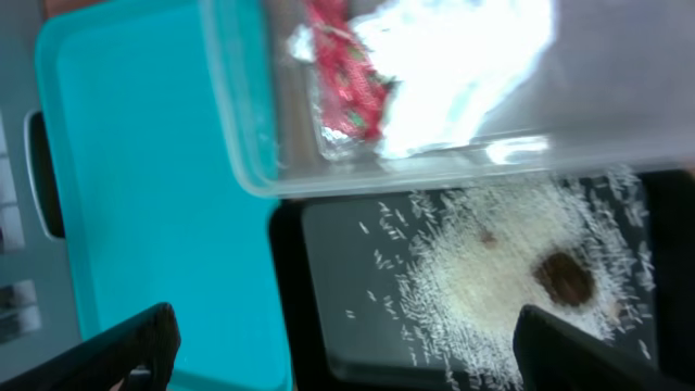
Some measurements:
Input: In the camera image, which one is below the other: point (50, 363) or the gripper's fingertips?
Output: point (50, 363)
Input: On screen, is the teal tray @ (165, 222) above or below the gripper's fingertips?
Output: above
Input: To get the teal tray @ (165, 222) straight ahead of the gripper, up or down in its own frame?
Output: down
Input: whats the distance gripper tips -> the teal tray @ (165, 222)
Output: 13.3 inches
